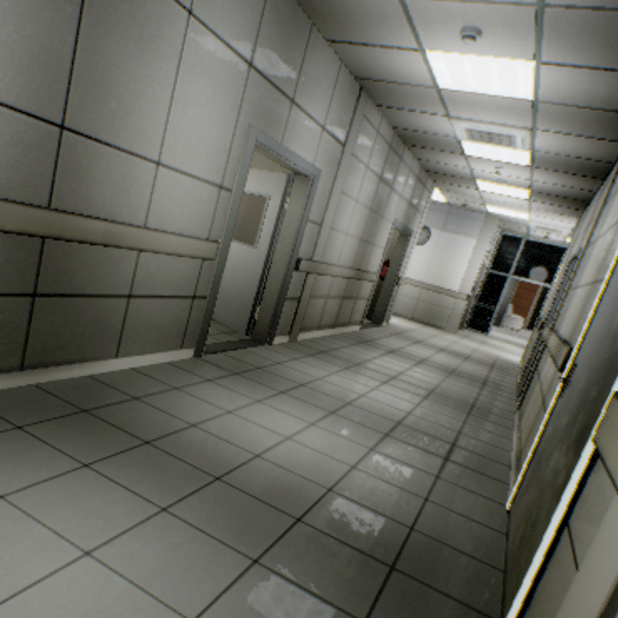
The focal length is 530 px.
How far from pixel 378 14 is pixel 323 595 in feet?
15.1

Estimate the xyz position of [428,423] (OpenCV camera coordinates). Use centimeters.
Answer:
(114, 114, 531)

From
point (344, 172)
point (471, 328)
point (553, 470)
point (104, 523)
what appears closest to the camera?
point (104, 523)

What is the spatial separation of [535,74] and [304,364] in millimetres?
3557

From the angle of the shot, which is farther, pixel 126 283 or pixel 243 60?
pixel 243 60

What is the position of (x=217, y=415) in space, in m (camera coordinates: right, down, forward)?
(-0.67, 0.78, 3.79)

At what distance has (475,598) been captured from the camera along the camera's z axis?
2.46 metres

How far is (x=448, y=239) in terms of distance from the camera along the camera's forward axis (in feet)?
51.6

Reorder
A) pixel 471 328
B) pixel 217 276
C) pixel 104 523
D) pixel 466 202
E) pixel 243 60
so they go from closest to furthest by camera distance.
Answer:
pixel 104 523
pixel 243 60
pixel 217 276
pixel 466 202
pixel 471 328

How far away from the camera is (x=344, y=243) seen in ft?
27.4

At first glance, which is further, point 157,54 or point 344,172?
point 344,172

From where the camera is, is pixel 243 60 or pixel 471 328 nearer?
pixel 243 60

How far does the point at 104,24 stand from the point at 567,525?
11.2 feet

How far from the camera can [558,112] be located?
6226mm

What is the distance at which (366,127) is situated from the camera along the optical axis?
7.67 metres

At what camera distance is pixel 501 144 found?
7788mm

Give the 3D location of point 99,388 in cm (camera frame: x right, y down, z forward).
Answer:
(-149, 57, 360)

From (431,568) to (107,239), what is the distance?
2809 millimetres

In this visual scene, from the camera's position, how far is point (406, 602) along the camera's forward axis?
2.25 metres

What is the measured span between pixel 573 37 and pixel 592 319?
2349 mm

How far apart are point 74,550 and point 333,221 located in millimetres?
6209

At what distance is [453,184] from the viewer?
39.8ft

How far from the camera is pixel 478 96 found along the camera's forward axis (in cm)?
631
